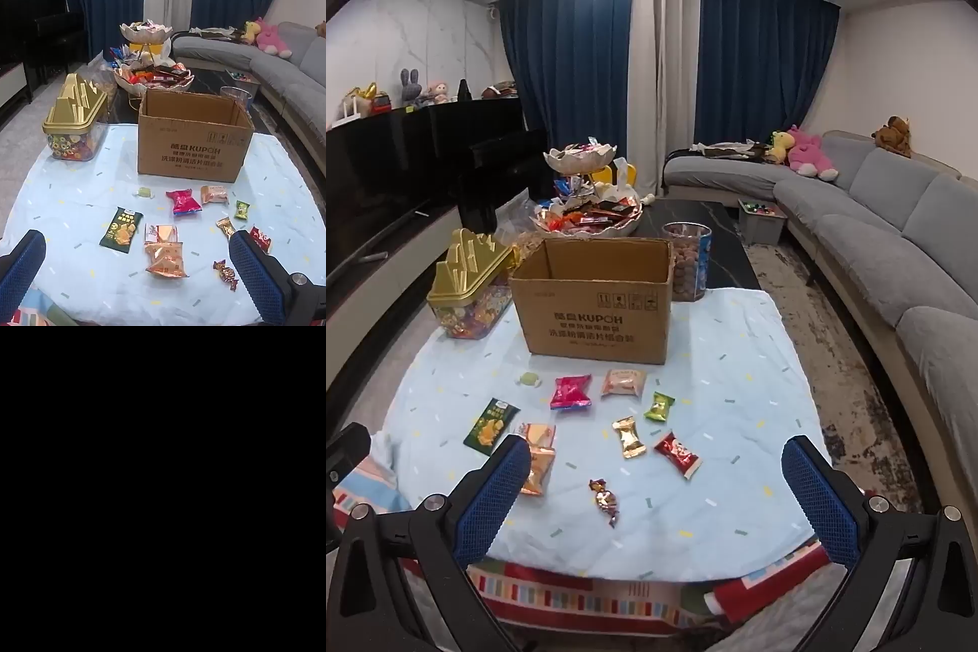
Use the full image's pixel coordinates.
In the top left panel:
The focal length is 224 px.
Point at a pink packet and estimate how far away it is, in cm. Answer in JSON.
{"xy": [183, 202], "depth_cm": 41.9}
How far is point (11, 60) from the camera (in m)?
1.555
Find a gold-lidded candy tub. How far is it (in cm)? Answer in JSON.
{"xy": [76, 125], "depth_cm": 48.7}
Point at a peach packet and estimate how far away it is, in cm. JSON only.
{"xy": [214, 194], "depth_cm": 43.6}
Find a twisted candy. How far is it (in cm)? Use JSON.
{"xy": [227, 275], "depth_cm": 31.8}
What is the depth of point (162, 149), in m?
0.457
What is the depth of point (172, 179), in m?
0.504
